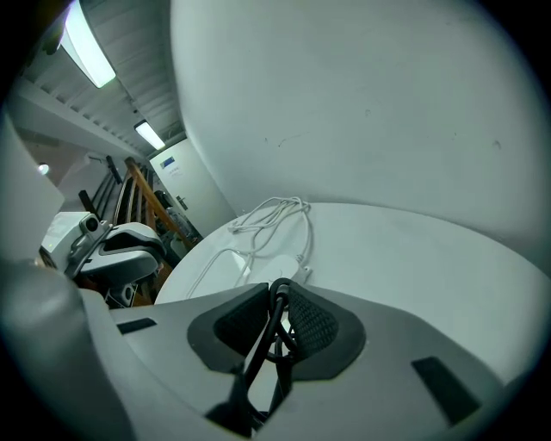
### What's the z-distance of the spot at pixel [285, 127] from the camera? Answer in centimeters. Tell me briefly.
From the lens, the spot at pixel [285, 127] is about 28.7 centimeters away.

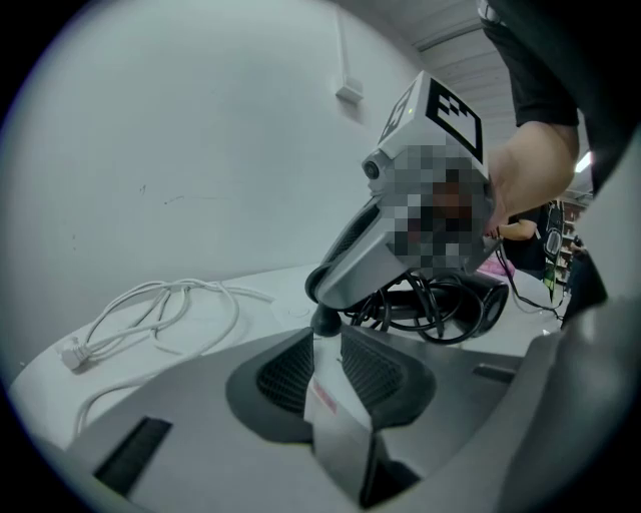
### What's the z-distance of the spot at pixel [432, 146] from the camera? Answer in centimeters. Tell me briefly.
From the lens, the spot at pixel [432, 146] is about 8.3 centimeters away.

